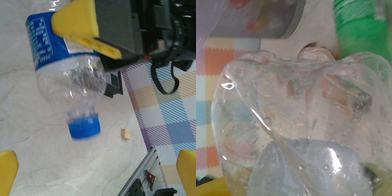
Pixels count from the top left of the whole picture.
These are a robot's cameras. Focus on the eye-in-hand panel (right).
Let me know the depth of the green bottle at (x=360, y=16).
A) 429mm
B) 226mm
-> B
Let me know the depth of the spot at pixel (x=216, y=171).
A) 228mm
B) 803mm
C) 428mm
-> B
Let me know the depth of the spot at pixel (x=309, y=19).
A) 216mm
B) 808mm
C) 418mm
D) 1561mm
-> C
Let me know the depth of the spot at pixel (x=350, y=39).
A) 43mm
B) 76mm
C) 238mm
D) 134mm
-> C
